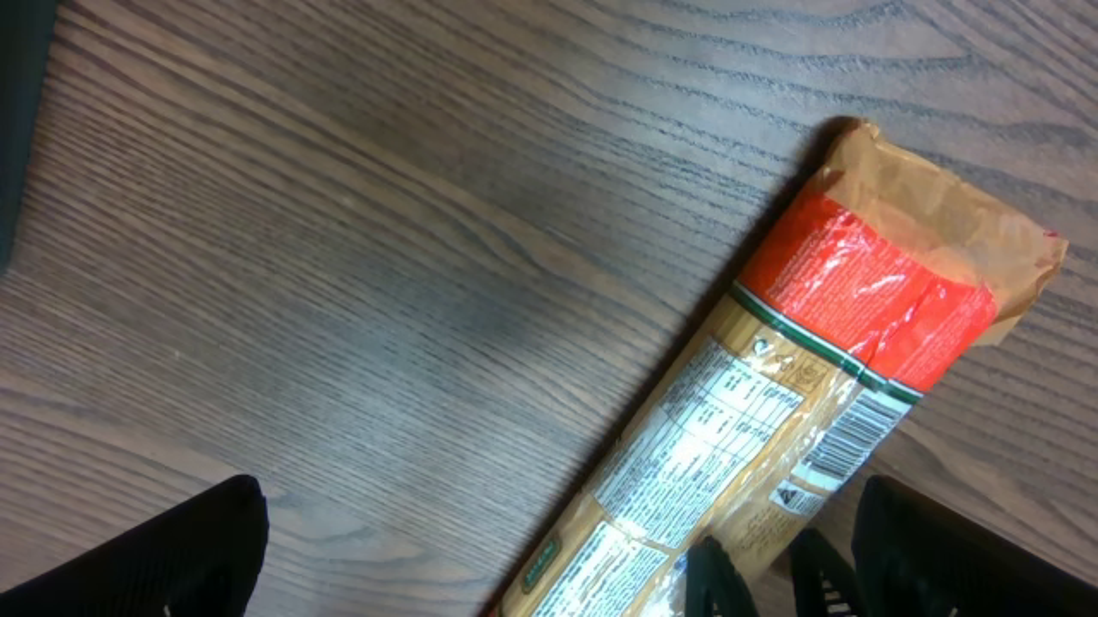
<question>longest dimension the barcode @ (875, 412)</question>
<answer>0.043 m</answer>
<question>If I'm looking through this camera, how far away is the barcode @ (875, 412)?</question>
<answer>0.200 m</answer>
